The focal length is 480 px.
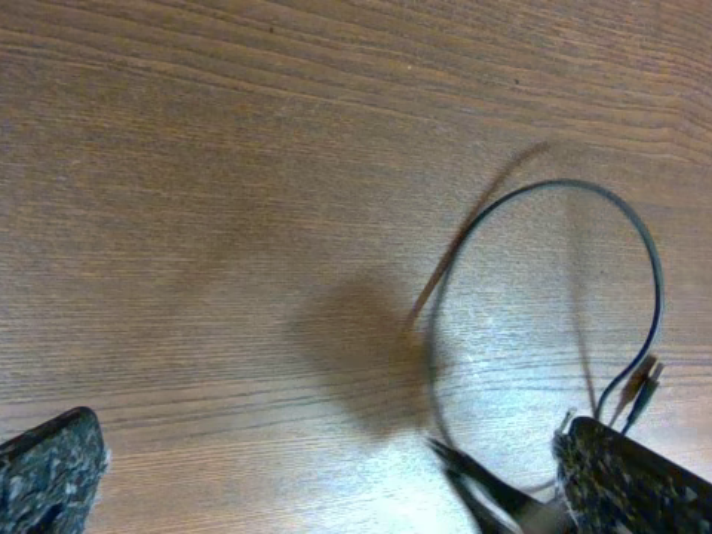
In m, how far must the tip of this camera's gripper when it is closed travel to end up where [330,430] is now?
0.189

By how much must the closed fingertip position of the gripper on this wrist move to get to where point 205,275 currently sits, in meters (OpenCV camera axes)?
(-0.065, -0.030, 0.123)

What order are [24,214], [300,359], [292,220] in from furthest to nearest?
[300,359]
[292,220]
[24,214]

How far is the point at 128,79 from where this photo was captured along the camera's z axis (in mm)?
182

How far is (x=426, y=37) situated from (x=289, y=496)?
25.6cm

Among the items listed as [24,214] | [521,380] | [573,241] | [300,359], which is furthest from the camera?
[521,380]

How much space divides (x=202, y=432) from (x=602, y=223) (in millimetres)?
260

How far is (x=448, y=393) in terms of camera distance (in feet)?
0.977

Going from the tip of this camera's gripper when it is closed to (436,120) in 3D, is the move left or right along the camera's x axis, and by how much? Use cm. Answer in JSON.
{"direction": "right", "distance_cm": 4.3}

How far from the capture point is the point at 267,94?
0.202 meters

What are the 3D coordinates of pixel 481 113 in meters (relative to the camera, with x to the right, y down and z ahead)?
(0.062, -0.076, 0.241)

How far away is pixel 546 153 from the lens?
10.38 inches

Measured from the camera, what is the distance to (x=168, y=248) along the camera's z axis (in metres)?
0.208

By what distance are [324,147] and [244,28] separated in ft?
0.191

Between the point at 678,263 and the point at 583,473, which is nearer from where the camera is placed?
the point at 583,473

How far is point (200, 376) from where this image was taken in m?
0.234

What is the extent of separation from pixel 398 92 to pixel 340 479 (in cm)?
22.1

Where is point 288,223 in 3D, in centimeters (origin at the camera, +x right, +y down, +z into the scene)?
(-3.2, -2.0, 22.4)

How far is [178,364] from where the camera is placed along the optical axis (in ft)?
0.748

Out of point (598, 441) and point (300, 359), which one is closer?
point (598, 441)

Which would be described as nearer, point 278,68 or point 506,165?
point 278,68

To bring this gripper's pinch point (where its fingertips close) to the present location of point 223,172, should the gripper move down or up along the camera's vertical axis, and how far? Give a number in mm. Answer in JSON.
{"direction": "up", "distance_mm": 74}

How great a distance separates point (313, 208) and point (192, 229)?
0.056m

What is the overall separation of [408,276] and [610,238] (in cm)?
13.9

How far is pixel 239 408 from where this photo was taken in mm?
248

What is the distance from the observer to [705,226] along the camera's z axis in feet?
1.085

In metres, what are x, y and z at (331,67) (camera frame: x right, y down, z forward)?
(-0.011, -0.086, 0.208)
